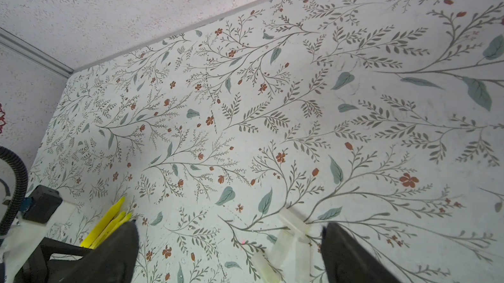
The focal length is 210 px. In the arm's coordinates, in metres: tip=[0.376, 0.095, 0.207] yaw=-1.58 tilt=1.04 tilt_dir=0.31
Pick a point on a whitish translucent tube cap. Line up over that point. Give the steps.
Whitish translucent tube cap: pixel (272, 279)
Where the gripper would land: (311, 238)
Offset right in the image ≈ -0.051 m
Offset up in the image ≈ -0.040 m
Image right, in the arm's axes = (cos(yaw), sin(yaw)) = (cos(-1.58), sin(-1.58)) = (-0.009, -1.000)
Image up, in the arm's axes = (-sin(yaw), cos(yaw)) = (1.000, -0.009)
Move = offset right * image right + offset up * image up = -0.051 * (-0.009, -1.000) + (-0.040) * (1.000, -0.009) = (-0.040, 0.051) m
Goal = tip + move = (0.376, 0.095) + (-0.040, 0.051) = (0.336, 0.146) m
Length of the move = sqrt((-0.040)^2 + 0.051^2) = 0.065 m
Lined up already (within 0.02 m)? 0.065 >= 0.02, so no
